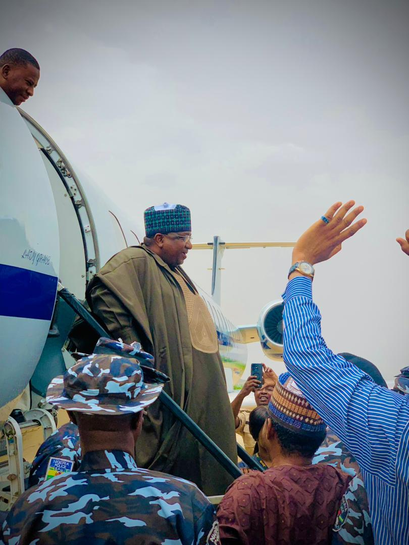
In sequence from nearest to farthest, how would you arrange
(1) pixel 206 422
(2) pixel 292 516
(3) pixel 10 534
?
1. (3) pixel 10 534
2. (2) pixel 292 516
3. (1) pixel 206 422

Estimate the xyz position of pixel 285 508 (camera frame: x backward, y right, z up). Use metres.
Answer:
(-2.06, 0.33, -0.98)

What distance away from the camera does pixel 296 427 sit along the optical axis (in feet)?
7.65

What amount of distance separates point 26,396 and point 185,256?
1.50 m

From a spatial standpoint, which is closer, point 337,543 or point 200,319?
point 337,543

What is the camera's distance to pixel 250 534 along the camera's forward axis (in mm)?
2014

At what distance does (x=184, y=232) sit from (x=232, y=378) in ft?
35.6

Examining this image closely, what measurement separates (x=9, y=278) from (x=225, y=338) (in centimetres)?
892

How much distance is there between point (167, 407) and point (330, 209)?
5.31 ft

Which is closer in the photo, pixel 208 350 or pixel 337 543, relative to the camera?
pixel 337 543

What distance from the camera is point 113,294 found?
9.71 ft

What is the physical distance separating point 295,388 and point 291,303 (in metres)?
0.77

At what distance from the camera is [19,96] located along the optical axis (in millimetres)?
3082

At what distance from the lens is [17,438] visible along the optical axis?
2768 mm

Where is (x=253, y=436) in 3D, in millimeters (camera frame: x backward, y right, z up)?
(-3578, 351, -1179)

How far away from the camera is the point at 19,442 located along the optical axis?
2.77m

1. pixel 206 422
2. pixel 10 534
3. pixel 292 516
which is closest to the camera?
pixel 10 534

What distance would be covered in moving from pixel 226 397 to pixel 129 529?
1.96m

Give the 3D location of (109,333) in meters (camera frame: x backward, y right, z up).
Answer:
(-2.99, -0.57, -0.37)

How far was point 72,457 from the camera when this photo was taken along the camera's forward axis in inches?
89.2

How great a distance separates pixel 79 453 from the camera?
2.38m

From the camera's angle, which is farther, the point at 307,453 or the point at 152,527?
the point at 307,453

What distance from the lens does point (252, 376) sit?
4.75 m
